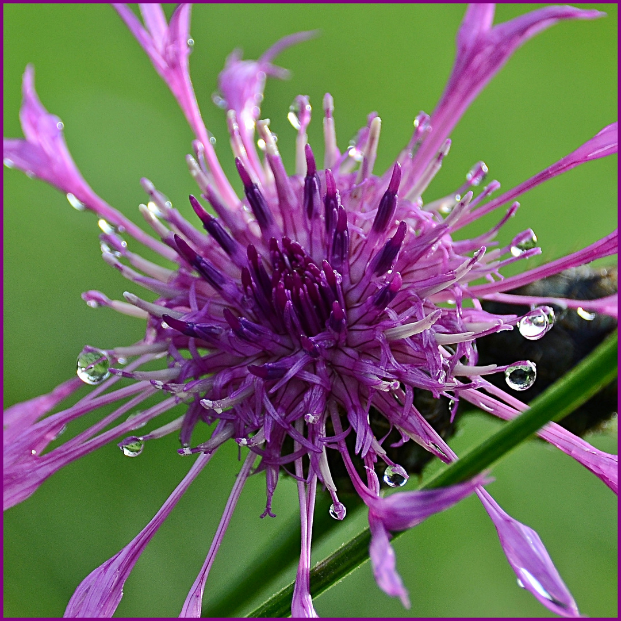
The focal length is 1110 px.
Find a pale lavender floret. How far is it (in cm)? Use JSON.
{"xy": [483, 63], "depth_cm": 9.7}
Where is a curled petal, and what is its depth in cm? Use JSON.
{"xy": [530, 559], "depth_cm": 7.2}
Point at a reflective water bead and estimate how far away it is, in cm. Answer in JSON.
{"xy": [536, 323], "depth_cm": 7.9}
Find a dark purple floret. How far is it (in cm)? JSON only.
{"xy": [255, 199], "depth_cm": 8.7}
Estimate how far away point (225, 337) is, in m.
0.083
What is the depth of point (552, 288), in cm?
9.3
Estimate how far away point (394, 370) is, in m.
0.080
